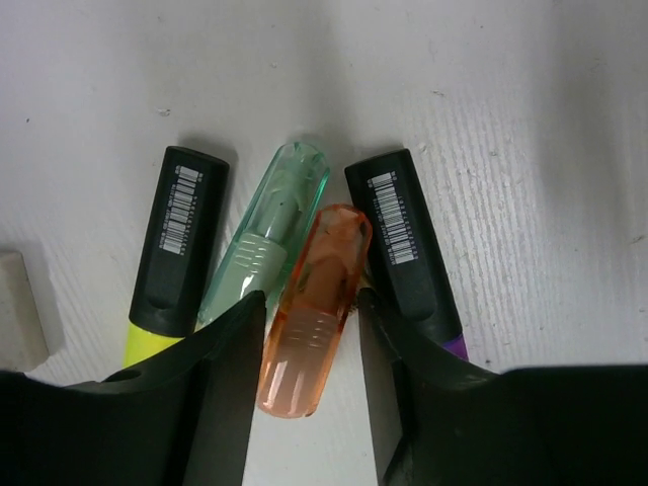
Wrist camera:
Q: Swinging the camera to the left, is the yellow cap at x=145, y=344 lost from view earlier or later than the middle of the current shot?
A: later
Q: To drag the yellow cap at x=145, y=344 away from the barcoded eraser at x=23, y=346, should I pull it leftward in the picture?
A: no
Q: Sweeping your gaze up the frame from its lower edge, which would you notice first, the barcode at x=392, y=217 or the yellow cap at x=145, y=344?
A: the yellow cap
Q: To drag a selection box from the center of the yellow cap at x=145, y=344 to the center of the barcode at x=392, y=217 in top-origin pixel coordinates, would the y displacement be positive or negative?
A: negative
